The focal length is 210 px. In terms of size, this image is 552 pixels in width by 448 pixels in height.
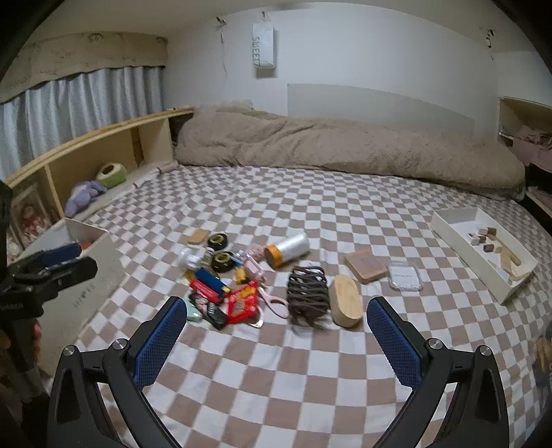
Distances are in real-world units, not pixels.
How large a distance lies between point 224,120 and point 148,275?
834 millimetres

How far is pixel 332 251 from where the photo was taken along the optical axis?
43.6 centimetres

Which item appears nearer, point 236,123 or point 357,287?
point 357,287

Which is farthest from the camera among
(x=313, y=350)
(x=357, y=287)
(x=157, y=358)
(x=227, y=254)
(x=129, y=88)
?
(x=129, y=88)

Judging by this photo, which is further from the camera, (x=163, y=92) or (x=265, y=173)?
(x=163, y=92)

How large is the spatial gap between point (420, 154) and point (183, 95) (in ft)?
4.667

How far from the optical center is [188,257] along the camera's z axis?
0.385m

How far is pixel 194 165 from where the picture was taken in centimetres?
95.9

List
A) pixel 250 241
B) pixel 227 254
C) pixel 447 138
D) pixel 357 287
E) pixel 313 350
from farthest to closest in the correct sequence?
pixel 447 138
pixel 250 241
pixel 227 254
pixel 357 287
pixel 313 350

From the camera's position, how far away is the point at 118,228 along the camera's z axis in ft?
1.724

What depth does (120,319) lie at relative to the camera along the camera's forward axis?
11.21 inches

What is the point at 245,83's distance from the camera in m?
0.997

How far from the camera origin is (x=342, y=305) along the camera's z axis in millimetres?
284

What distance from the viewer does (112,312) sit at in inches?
11.55

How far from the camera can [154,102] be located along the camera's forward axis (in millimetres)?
1036

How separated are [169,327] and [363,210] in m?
0.580

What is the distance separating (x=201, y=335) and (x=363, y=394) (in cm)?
24.0

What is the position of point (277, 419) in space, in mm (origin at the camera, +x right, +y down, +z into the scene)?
(0, 206, 176)

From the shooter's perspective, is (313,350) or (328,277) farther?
(328,277)

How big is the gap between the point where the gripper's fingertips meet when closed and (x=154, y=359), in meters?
0.082

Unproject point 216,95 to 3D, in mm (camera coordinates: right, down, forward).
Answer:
(-379, -877, 1069)

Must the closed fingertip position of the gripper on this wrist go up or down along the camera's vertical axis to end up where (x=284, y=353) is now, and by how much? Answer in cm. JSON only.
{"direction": "down", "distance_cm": 11.8}

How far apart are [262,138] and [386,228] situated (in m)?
0.708

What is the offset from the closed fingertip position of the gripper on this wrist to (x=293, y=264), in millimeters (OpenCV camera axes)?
(30, 14, 279)

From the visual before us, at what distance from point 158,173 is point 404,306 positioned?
3.405ft

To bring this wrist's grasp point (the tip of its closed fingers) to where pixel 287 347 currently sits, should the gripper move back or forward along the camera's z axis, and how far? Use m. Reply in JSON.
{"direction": "forward", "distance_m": 0.133}

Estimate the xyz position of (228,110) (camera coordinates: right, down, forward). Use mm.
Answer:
(-255, -660, 944)
